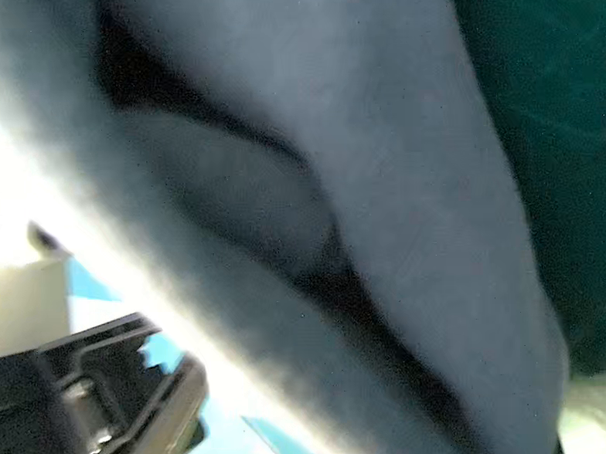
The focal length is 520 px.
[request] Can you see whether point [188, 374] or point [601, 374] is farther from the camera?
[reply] point [188, 374]
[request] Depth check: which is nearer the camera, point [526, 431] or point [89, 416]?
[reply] point [526, 431]
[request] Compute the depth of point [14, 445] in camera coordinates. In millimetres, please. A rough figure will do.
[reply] around 263 mm
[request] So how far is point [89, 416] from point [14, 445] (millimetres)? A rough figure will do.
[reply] around 24 mm
